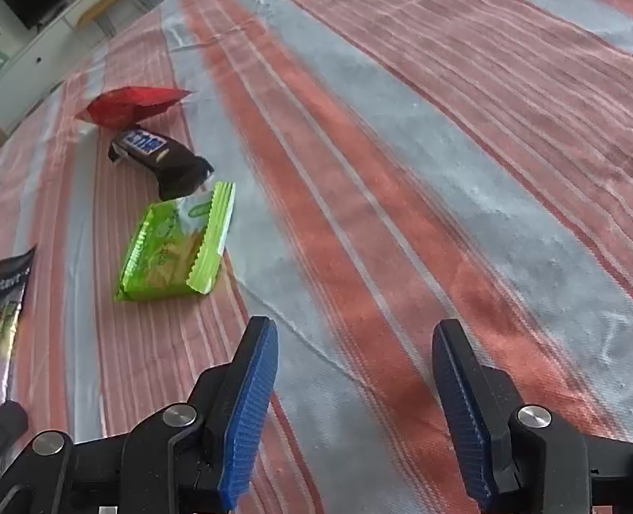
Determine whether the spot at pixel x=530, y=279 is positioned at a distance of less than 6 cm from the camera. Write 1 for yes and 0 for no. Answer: 0
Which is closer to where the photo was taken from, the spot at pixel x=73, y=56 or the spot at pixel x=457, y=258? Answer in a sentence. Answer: For the spot at pixel x=73, y=56 versus the spot at pixel x=457, y=258, closer to the camera is the spot at pixel x=457, y=258.
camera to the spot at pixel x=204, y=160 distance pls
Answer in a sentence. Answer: The spot at pixel x=204, y=160 is at a depth of 22.5 cm.
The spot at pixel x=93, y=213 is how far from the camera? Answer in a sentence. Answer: In this image, the depth of the spot at pixel x=93, y=213 is roughly 27.1 cm.
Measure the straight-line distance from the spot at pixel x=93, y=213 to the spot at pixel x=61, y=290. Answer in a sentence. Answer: The distance from the spot at pixel x=93, y=213 to the spot at pixel x=61, y=290 is 5.7 cm.
